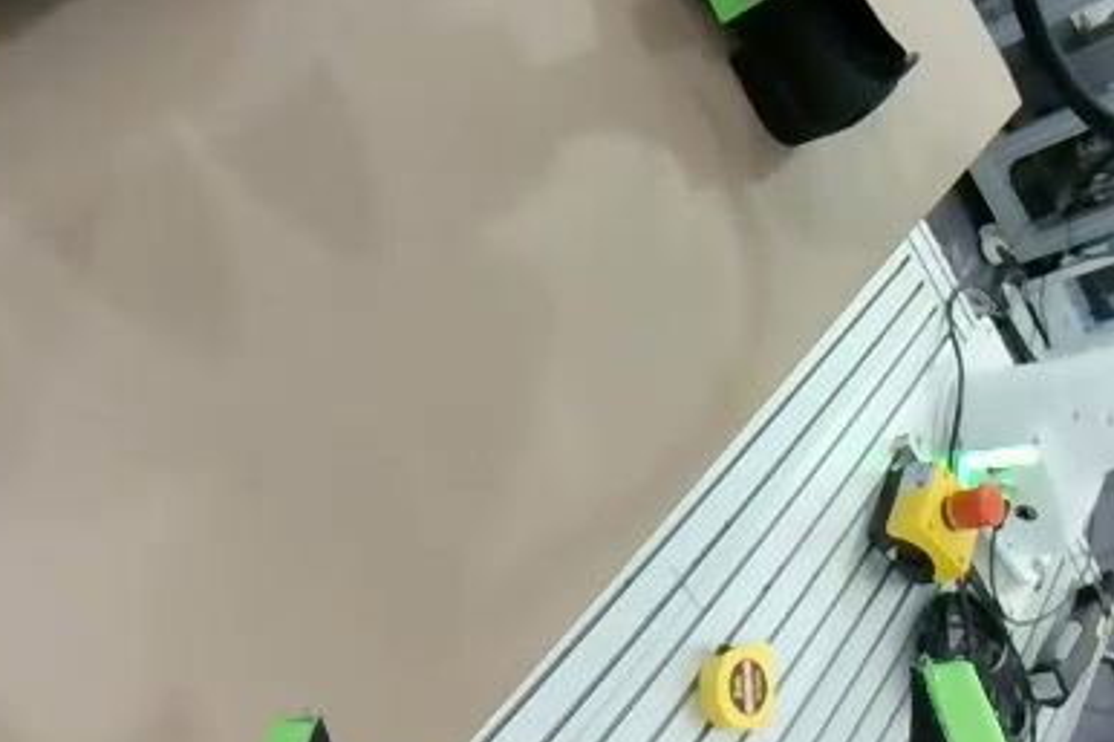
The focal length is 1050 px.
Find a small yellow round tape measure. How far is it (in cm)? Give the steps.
Position in the image: (740, 688)
Opposite edges: (735, 645), (735, 731)
Size in the image = 731 - 645 = 86 px
True size ≈ 6.0 cm
Depth = focal length * true size / size in the image = 1050 * 6.0 / 86 = 73.3 cm
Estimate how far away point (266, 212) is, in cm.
42.1
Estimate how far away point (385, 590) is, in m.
0.42
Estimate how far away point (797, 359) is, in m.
0.64
